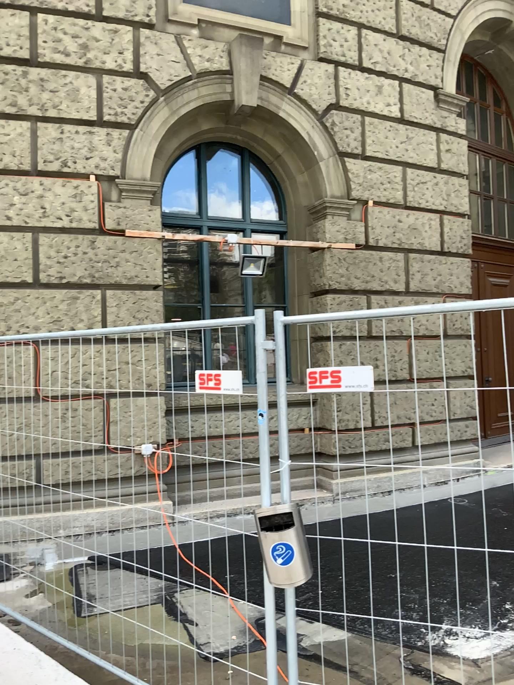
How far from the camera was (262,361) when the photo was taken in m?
2.34

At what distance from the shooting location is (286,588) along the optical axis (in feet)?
7.34

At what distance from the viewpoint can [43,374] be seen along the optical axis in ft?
11.3

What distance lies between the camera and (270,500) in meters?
2.32

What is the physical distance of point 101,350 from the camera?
323cm

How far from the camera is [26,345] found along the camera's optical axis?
3475 millimetres

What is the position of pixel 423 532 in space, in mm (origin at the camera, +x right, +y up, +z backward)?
(629, -733, -2178)

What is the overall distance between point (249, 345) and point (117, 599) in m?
2.78

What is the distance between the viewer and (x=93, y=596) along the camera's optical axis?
4.18 m

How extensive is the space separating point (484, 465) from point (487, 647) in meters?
1.43

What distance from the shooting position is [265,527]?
2170 millimetres

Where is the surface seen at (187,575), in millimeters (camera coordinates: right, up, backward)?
(-532, -1768, -4297)

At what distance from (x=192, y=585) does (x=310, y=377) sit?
261 centimetres

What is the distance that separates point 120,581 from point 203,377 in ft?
8.01

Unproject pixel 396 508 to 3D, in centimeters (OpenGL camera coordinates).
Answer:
(53, -65, -220)

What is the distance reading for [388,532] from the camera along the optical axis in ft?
7.36
